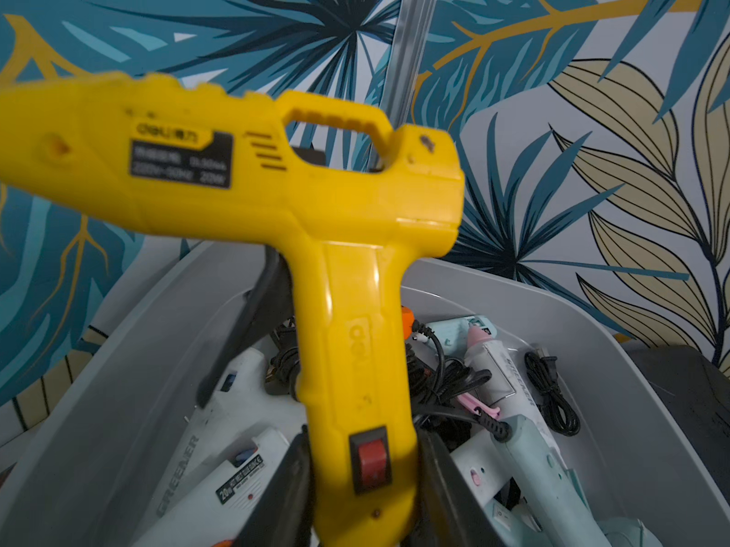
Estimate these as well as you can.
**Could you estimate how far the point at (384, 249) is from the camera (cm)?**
7.9 centimetres

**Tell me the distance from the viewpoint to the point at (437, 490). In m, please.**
0.070 metres

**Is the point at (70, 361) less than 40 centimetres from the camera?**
Yes

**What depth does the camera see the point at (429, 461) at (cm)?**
7.9 centimetres

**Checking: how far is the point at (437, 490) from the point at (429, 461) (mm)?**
9 millimetres

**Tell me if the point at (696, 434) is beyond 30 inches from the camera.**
No

